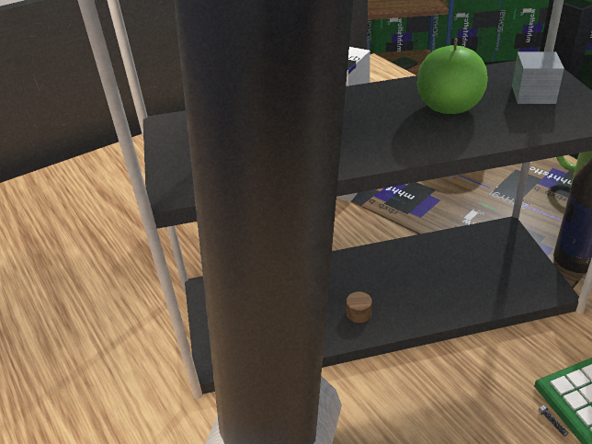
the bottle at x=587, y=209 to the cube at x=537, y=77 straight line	191 millimeters
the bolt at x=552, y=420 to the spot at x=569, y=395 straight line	30 millimeters
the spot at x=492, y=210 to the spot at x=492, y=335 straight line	225 millimeters
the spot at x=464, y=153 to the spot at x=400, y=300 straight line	228 millimeters
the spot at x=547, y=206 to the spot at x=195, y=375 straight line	525 millimeters
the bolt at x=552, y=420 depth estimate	582 millimeters
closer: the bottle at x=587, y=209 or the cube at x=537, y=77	the cube
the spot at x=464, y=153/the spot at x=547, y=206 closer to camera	the spot at x=464, y=153
